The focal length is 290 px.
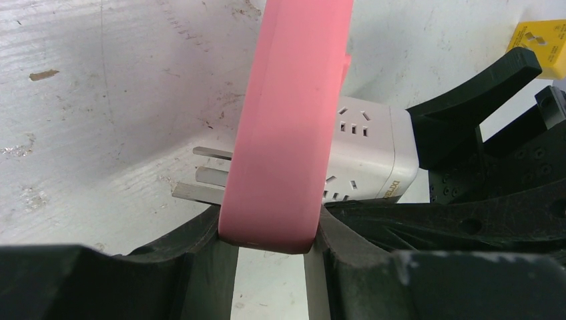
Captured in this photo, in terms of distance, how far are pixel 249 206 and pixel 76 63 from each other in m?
0.132

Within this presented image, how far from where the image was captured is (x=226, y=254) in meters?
0.107

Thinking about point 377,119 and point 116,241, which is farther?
point 116,241

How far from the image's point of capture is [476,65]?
0.373 m

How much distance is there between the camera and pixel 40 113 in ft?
0.499

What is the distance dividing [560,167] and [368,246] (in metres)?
0.116

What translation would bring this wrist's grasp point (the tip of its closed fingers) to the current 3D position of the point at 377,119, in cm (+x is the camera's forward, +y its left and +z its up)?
(2.1, -6.2, 4.3)

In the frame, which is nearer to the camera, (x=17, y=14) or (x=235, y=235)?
(x=235, y=235)

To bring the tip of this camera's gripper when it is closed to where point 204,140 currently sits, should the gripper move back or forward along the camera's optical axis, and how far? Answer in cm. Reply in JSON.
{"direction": "forward", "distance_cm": 5.7}

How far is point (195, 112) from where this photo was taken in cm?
19.7

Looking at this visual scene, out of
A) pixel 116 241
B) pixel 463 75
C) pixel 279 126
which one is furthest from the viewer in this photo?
pixel 463 75

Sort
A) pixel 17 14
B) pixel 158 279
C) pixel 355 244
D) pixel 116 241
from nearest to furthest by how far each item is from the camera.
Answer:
pixel 158 279 → pixel 355 244 → pixel 17 14 → pixel 116 241

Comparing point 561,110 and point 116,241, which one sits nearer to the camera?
point 561,110

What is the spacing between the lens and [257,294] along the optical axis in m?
0.288

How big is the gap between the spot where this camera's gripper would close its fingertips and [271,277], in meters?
0.173

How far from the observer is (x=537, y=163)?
141 millimetres

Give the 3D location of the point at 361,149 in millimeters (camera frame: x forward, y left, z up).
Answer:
(153, -42, 8)

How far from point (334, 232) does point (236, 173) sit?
0.125 feet

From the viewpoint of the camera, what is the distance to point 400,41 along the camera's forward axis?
0.283 metres

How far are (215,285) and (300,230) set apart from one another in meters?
0.032

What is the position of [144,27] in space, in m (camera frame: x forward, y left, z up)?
(0.165, 0.079, 0.079)

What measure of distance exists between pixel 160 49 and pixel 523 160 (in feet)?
0.695

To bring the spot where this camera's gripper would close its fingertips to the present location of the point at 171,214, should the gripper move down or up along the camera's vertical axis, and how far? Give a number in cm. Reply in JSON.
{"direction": "down", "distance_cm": 2.0}

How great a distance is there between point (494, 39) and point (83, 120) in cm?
47.1

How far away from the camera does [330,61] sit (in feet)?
0.352

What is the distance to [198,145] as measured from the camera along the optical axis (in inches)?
8.09

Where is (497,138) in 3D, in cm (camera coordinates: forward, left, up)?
(18.0, -13.6, 1.6)
